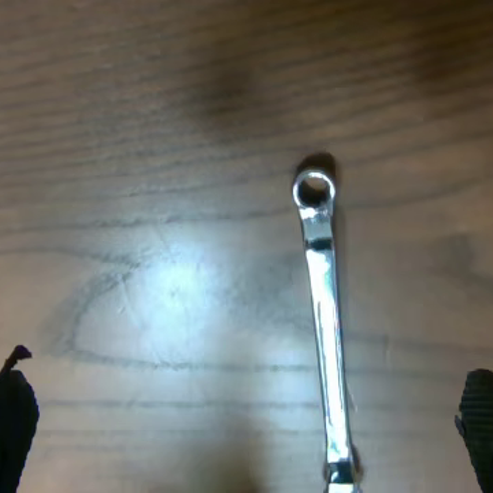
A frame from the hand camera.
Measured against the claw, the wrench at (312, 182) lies right.
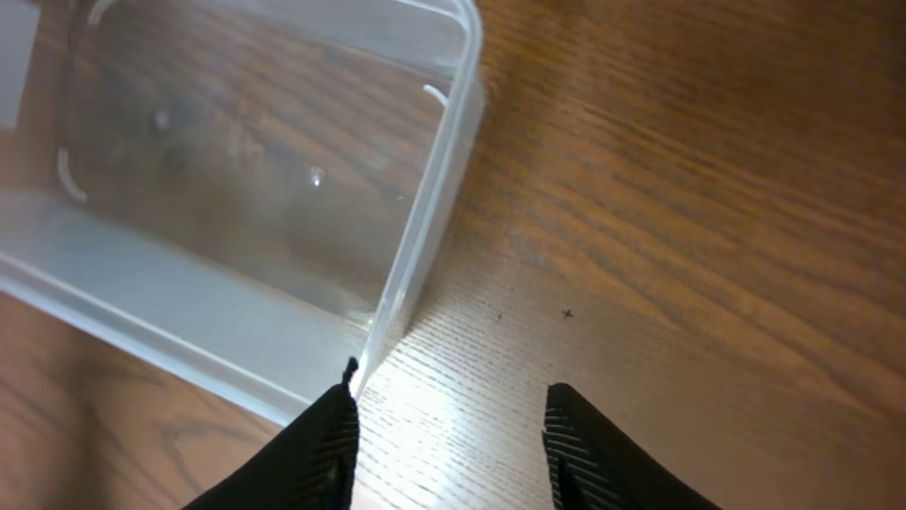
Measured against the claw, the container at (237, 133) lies left.
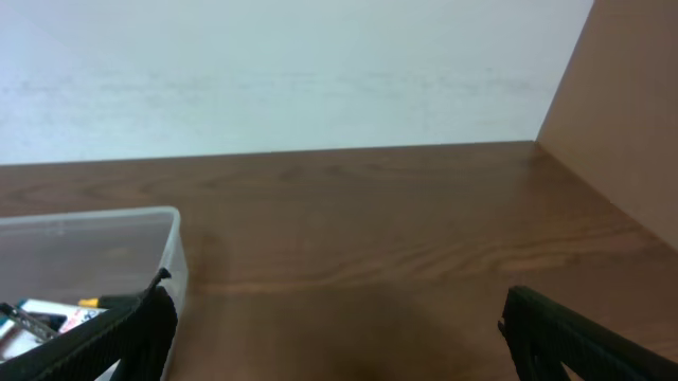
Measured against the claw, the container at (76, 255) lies left.
